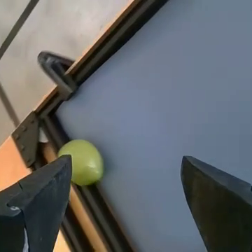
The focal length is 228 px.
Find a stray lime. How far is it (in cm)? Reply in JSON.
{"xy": [81, 162], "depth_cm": 25.1}
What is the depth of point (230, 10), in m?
0.21
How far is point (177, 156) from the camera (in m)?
0.24
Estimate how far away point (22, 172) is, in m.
0.36
